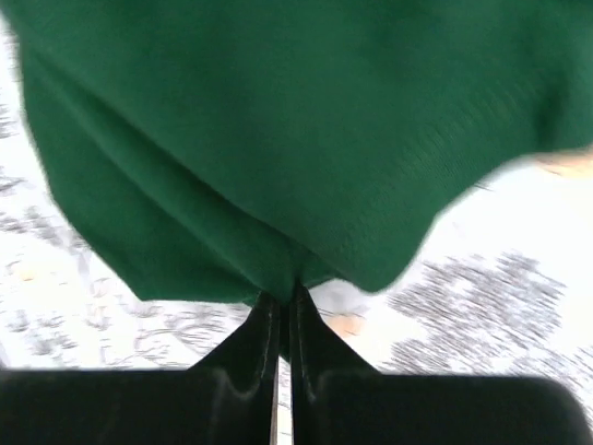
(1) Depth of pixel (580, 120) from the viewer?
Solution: 11.3 cm
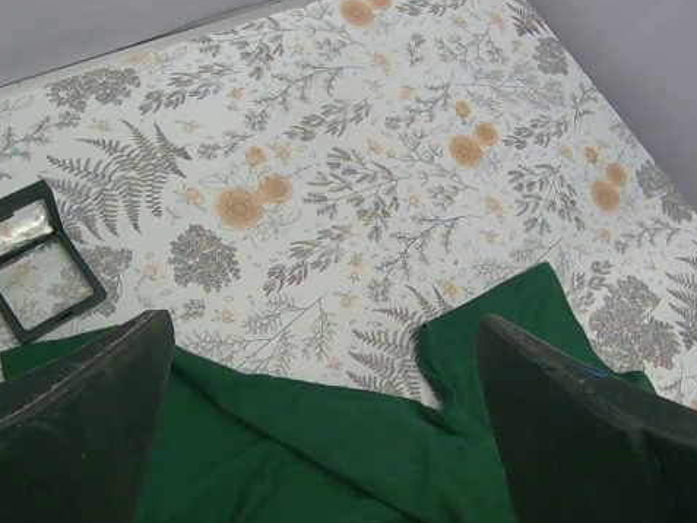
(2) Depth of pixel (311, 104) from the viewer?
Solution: 58.1 cm
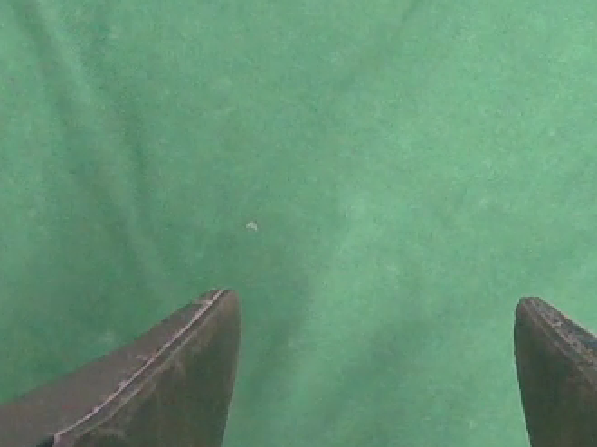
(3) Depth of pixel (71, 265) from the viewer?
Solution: 21.2 cm
